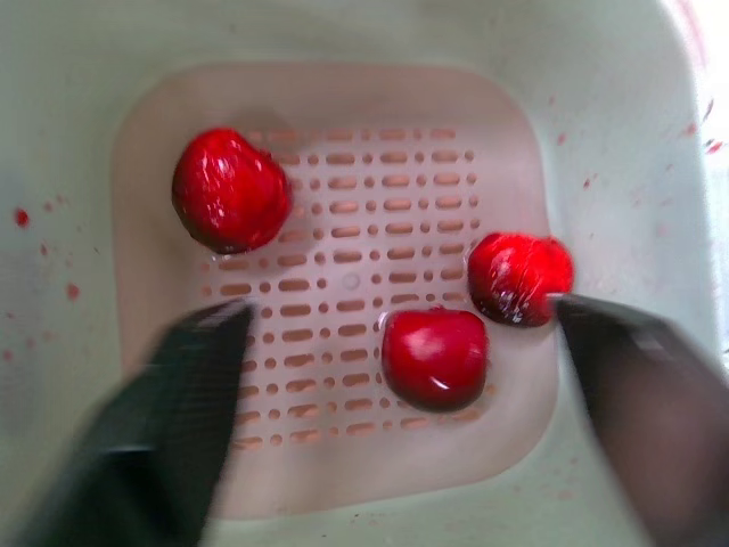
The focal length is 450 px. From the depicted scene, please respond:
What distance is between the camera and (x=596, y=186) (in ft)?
0.413

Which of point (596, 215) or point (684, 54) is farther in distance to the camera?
point (596, 215)

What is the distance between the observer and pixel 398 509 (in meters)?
0.132

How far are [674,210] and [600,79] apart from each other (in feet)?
0.127

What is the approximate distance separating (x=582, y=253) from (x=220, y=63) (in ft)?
0.400

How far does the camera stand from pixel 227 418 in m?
0.080

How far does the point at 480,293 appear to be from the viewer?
135 millimetres

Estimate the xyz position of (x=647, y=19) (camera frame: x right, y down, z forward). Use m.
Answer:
(0.061, -0.055, 0.096)

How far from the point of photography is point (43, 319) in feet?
0.316

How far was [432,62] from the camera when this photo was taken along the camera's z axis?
0.487ft

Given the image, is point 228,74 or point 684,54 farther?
point 228,74

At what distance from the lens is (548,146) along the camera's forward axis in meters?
0.142

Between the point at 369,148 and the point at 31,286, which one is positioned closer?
the point at 31,286

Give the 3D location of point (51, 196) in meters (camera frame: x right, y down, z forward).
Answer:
(-0.073, -0.018, 0.103)

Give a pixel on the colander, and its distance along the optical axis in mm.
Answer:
(343,234), 140 mm

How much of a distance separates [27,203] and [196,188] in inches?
1.40

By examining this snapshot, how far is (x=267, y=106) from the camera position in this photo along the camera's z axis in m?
0.136

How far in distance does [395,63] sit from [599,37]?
64mm
